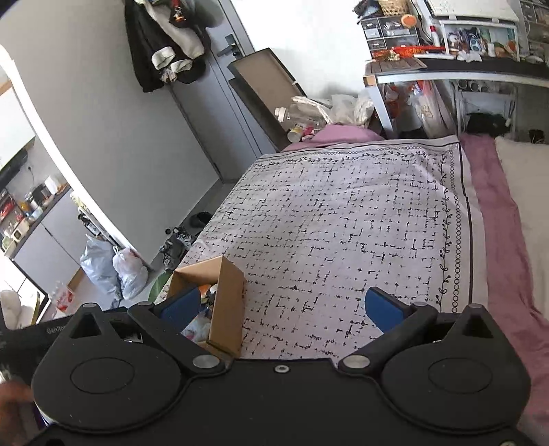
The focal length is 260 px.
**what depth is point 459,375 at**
42 millimeters

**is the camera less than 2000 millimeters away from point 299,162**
Yes

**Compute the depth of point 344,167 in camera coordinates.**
755 millimeters

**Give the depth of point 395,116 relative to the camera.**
890 millimeters

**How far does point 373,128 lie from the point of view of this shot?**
954 millimeters

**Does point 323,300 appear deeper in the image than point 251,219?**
No

